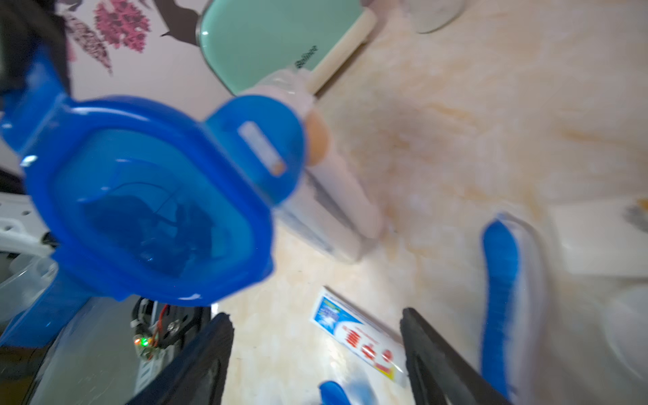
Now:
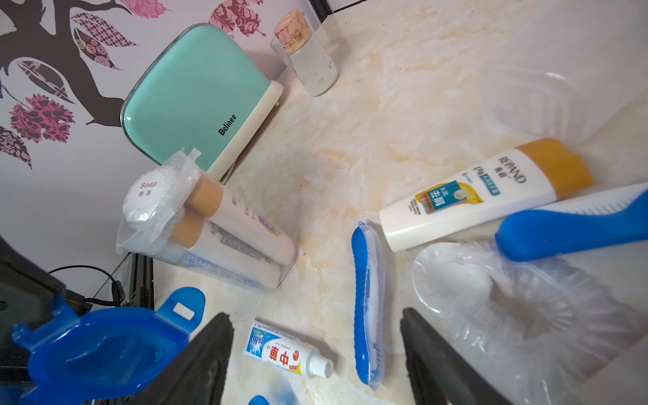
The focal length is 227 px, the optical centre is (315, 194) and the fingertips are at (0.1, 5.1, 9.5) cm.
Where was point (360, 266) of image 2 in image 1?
[499, 277]
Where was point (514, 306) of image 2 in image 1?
out of view
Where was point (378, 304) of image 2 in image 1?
[527, 340]
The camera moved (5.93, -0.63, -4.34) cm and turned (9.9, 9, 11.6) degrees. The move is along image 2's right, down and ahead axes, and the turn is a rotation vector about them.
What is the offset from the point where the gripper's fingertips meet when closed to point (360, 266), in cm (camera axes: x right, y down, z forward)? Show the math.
In image 1: (499, 277)
Lens distortion: small
With the camera's turn undone = (499, 277) rotated by (-9.9, -9, -11.6) degrees = (471, 277)
Disparity in x = 471 - 360 = 111 px
Pixels from centre = 471 - 315 = 156 px
Depth = (focal length * move right - pixels from centre * move ahead) / disparity = (227 * 5.93 - 156 * (-4.34)) / 111 = (1346.11 - (-677.04)) / 111 = 2023.15 / 111 = 18.2 cm
Right of the camera ~ 3.6 cm
Down from the camera ~ 5.4 cm
From the fingertips = (right, down, depth) - fingertips = (3.6, 5.4, 18.2) - (0.1, 5.1, 9.5) = (3.5, 0.3, 8.7) cm
Is that point where the fingertips would close? no
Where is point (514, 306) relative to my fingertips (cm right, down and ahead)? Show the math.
In image 1: out of view, so can't triangulate
Estimated depth ~ 12.4 cm
Right of the camera ~ 10.9 cm
Down from the camera ~ 5.7 cm
From the fingertips = (right, down, depth) - fingertips = (10.9, 5.7, 12.4) - (0.1, 5.1, 9.5) = (10.8, 0.6, 2.9) cm
Is that point where the fingertips would close? no
